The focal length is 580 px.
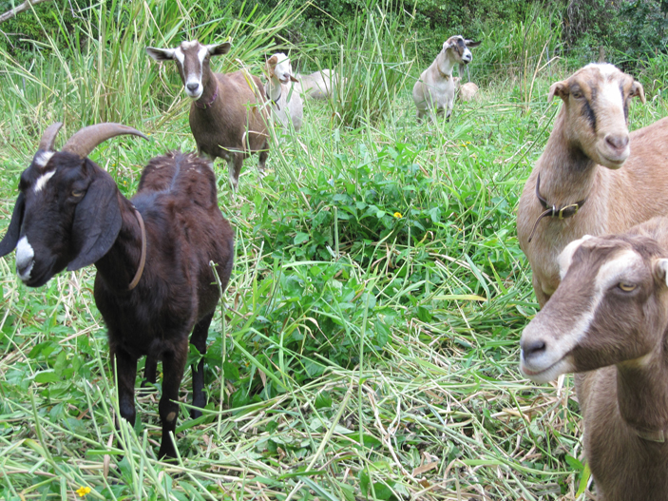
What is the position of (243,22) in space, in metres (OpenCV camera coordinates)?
(-1.05, -2.64, 6.72)

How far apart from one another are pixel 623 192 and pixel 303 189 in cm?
228

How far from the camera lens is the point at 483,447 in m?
2.62

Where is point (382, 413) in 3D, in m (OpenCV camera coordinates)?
(0.24, 0.80, 2.84)

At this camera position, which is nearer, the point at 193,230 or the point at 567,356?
the point at 567,356

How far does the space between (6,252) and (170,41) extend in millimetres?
6174

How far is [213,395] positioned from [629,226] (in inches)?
101

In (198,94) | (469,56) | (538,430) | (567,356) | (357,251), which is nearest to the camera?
(567,356)

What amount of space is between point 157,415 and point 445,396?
4.87 feet

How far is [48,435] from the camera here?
2504 millimetres

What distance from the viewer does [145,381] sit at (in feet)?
9.92

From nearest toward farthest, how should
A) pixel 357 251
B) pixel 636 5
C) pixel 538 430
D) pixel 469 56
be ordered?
pixel 538 430, pixel 357 251, pixel 469 56, pixel 636 5

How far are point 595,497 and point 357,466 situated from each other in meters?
0.98

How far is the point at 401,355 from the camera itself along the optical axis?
3235mm

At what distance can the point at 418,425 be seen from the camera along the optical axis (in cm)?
282

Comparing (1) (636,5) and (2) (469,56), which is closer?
(2) (469,56)

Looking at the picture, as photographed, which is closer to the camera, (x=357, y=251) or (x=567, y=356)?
(x=567, y=356)

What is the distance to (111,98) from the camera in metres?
6.47

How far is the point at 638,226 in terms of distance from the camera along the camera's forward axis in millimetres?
2443

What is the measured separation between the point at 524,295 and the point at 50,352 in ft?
9.23

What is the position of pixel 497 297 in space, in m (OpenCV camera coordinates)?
(1.05, 0.30, 3.70)

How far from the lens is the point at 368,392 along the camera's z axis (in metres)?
2.98

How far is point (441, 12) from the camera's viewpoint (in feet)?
55.0
